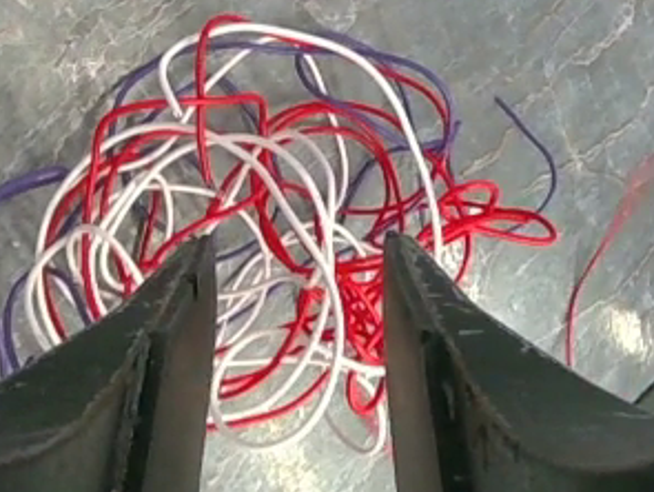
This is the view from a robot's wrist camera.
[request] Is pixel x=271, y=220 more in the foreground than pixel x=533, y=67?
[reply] yes
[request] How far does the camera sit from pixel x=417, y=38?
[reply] approx. 29.0cm
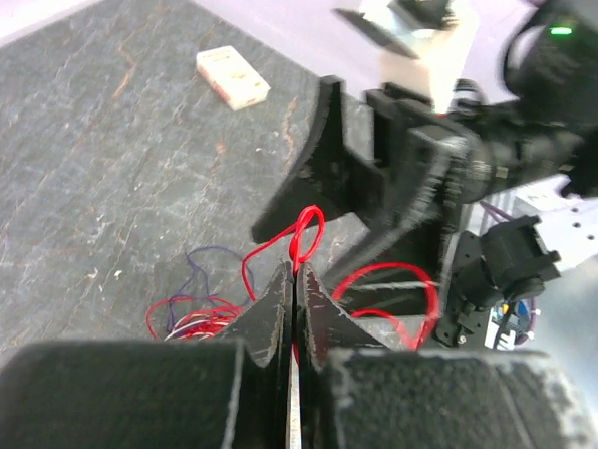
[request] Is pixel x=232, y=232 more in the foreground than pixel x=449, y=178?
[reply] no
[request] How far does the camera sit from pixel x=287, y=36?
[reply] approx. 73.4cm
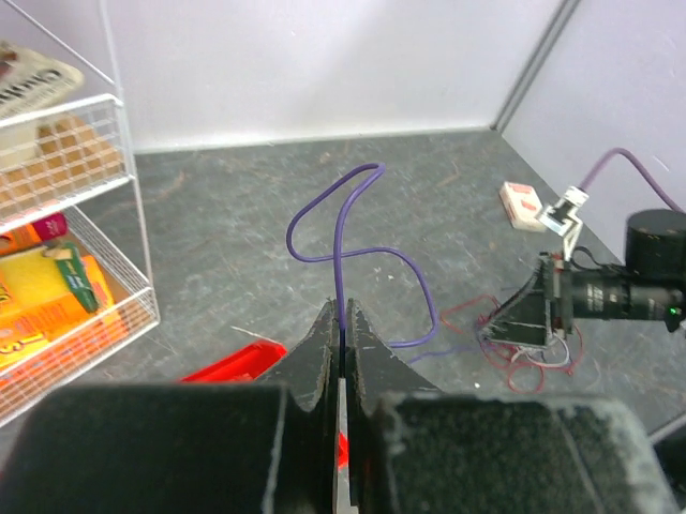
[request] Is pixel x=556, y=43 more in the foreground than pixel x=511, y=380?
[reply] no
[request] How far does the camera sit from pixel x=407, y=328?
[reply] approx. 61.3cm
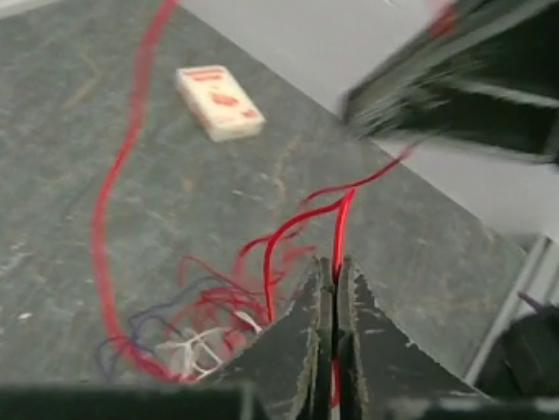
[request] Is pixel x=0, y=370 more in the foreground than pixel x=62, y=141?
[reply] yes
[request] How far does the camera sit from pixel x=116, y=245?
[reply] approx. 64.9cm
